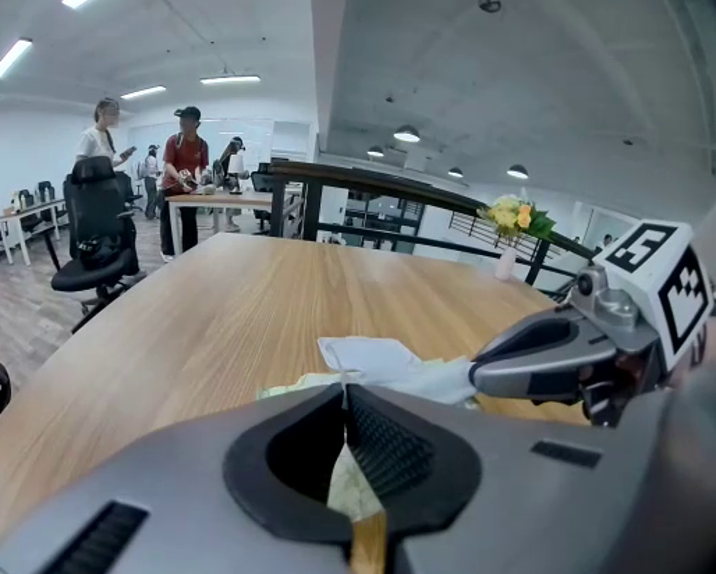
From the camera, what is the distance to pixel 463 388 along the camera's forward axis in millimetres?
153

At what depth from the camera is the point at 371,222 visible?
275.40 inches

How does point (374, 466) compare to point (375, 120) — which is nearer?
point (374, 466)

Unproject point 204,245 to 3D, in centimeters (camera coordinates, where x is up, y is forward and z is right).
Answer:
(11.3, 49.0, -42.3)

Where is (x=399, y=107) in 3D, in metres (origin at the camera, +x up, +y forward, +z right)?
(4.212, 4.038, 1.043)

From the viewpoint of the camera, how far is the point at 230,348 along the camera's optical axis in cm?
22.4

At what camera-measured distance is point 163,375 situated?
6.39 inches

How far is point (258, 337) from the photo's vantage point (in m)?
0.252

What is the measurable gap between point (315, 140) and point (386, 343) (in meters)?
5.527

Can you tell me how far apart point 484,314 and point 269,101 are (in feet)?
19.173

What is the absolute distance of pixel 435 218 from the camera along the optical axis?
22.492 ft

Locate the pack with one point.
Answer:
(350, 484)

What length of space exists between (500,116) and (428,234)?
4.249 meters

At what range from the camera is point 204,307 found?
0.910 feet

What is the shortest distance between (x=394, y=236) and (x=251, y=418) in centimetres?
95.4

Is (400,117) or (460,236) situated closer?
(400,117)

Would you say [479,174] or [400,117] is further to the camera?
[479,174]

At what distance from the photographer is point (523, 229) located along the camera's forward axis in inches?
23.44
